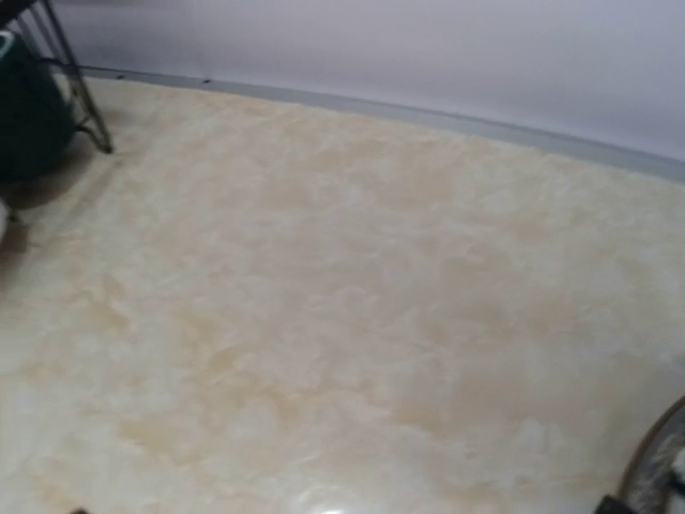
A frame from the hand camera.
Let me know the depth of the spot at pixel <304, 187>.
Along the camera's viewing axis, the spot at pixel <304, 187> is 369 mm out.
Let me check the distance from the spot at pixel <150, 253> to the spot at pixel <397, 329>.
The spot at pixel <150, 253> and the spot at pixel <397, 329> are 172 mm apart.
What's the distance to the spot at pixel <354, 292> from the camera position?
The spot at pixel <354, 292> sits 314 mm from the camera.
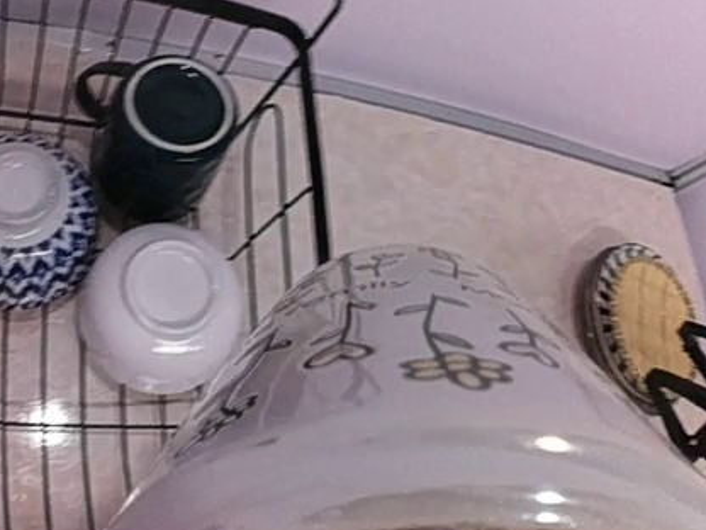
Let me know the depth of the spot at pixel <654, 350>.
Along the camera's viewing axis, the spot at pixel <654, 350> is 649 mm out.
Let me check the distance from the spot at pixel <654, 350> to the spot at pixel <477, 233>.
The spot at pixel <654, 350> and the spot at pixel <477, 233> are 272 mm apart.
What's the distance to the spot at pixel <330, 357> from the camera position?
The spot at pixel <330, 357> sits 81 mm from the camera.
